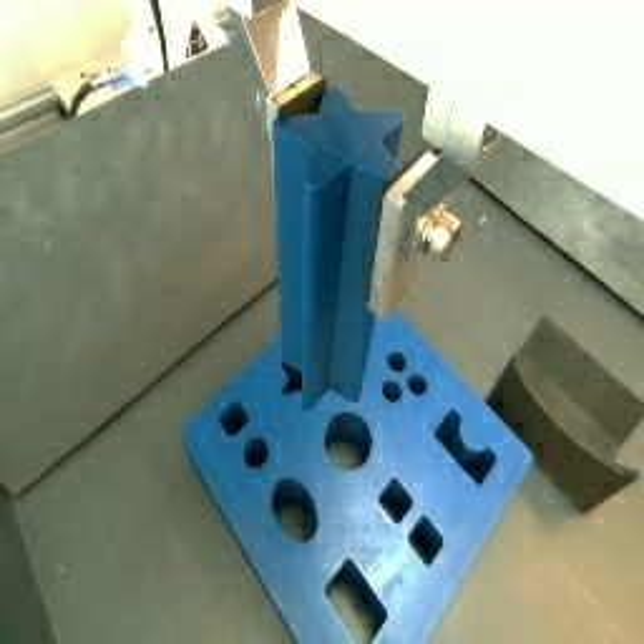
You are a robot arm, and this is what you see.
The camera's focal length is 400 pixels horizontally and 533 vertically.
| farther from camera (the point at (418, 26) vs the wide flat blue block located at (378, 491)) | wide flat blue block located at (378, 491) |
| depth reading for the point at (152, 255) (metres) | 0.41 |
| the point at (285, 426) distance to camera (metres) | 0.35 |
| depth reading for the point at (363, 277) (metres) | 0.13 |
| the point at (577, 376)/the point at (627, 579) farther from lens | point at (577, 376) |
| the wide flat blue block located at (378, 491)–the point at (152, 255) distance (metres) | 0.28 |
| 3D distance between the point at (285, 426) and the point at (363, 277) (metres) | 0.24 |
